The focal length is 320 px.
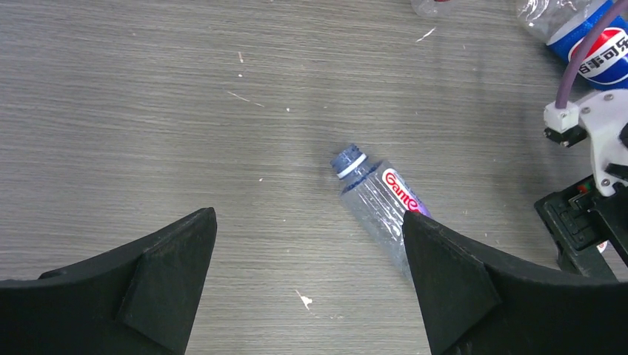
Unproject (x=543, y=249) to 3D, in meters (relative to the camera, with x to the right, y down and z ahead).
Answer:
(0.245, 0.076, 0.337)

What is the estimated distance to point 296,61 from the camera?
311mm

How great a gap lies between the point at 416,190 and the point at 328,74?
0.146 meters

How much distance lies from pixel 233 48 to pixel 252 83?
0.126ft

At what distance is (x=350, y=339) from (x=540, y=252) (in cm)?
22.0

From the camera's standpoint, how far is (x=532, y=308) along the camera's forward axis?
0.063 metres

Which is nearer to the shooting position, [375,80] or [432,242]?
[432,242]

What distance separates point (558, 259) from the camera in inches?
12.72

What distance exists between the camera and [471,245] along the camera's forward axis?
0.324ft

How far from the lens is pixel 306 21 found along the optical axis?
31.1 cm

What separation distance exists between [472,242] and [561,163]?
0.319m

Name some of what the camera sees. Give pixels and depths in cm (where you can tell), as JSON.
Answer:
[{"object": "blue-labelled clear Pepsi bottle", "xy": [596, 48]}, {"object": "red-lettered label", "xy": [401, 190], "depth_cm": 26.9}]

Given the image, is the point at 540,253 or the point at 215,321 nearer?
the point at 215,321

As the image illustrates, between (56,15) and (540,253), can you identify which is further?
(540,253)

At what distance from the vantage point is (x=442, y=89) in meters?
0.324

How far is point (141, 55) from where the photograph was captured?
298 millimetres

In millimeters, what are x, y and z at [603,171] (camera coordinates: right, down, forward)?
(215, -5, 235)

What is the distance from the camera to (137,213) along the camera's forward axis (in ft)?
0.985
